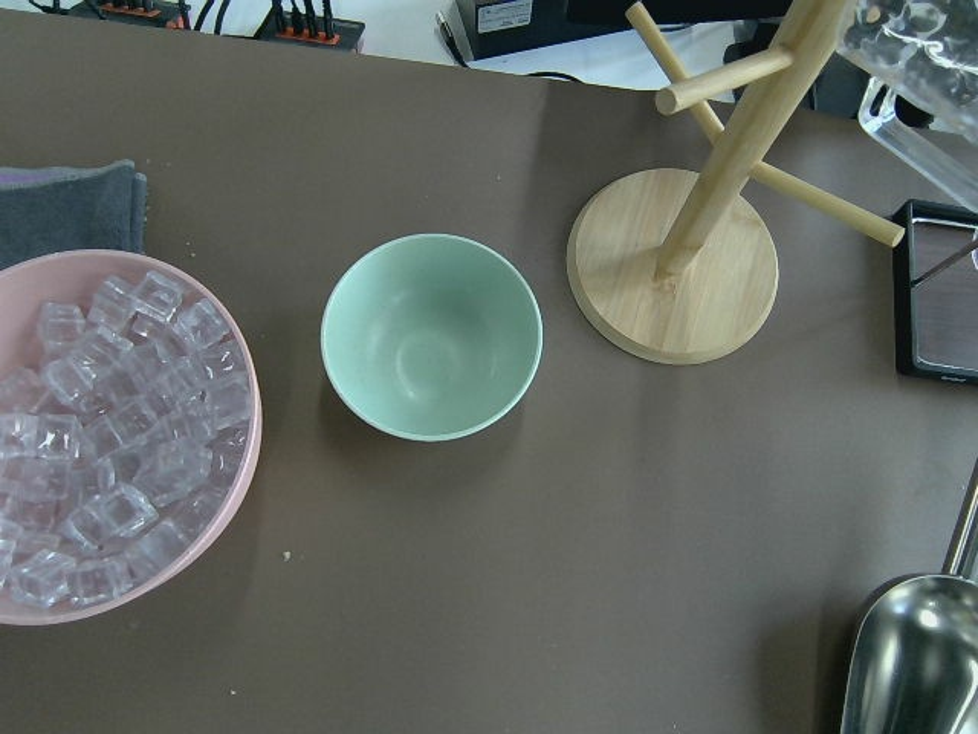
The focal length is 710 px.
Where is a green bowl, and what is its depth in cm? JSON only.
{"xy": [433, 328], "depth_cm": 47.5}
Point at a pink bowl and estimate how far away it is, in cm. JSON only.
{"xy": [66, 276], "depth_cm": 40.7}
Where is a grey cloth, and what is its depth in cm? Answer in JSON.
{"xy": [55, 210], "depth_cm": 50.0}
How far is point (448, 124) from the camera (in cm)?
54.2
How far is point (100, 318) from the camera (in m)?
0.412
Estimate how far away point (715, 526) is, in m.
0.455
